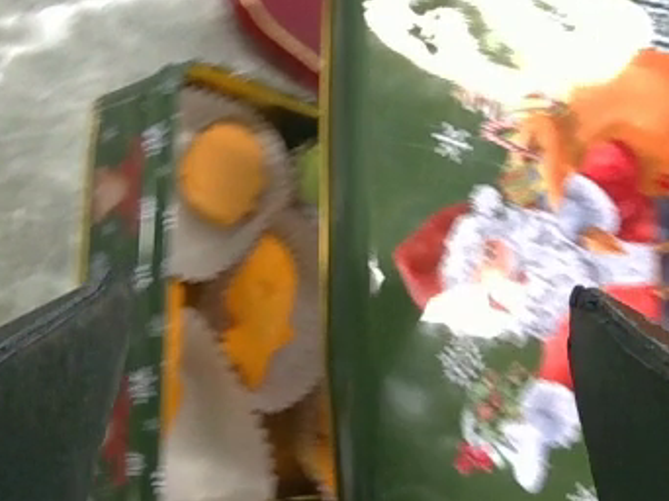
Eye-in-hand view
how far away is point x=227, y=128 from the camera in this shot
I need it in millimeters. It's roughly 313 millimeters from the lens.
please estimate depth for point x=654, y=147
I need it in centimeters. Looks like 20.3 centimeters.
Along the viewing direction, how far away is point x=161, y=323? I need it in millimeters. I'd say 247 millimeters.
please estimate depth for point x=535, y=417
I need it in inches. I'd say 7.7 inches.
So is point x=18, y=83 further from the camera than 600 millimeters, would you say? No.
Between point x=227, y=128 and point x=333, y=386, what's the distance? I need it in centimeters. Estimated: 15.3 centimeters.
